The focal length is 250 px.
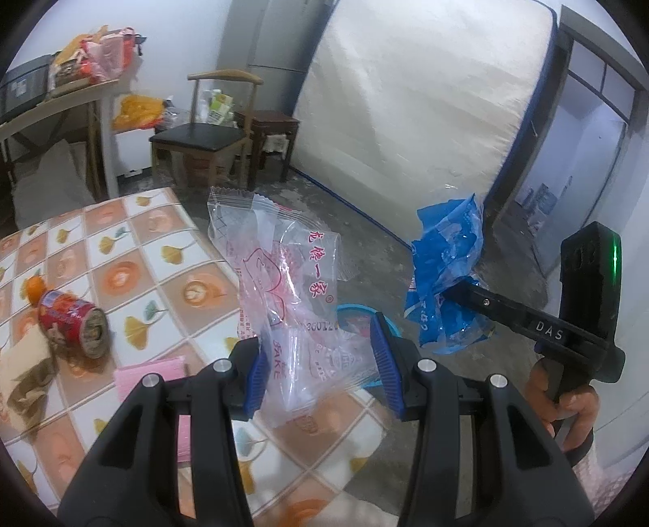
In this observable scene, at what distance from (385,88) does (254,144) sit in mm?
827

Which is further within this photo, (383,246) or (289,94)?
(289,94)

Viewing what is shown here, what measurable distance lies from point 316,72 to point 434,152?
1041 mm

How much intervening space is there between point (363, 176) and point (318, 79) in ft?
2.67

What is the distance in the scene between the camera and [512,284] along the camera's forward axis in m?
1.50

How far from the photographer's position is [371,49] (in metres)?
1.12

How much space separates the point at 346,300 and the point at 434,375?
942 mm

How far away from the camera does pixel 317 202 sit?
1537 mm

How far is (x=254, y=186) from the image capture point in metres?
1.47

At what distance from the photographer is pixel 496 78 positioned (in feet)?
2.53

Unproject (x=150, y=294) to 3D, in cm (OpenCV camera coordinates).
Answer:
(-23.3, 4.8, 26.9)

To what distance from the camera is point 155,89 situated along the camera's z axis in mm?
1281

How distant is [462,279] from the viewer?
156mm

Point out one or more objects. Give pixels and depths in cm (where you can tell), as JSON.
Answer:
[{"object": "pink sheet", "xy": [157, 365], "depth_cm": 18.8}, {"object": "stool", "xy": [272, 122], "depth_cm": 121.0}, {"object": "tiled table", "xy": [134, 251], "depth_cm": 30.8}, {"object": "leaning mattress", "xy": [405, 101], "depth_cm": 113.9}, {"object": "brown paper bag", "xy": [24, 373]}, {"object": "red can", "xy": [75, 326]}]

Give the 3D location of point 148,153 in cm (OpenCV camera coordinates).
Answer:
(-117.2, -69.0, 123.0)

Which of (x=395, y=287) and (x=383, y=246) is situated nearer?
(x=395, y=287)

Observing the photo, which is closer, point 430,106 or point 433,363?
point 433,363

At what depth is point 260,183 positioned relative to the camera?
1.54m
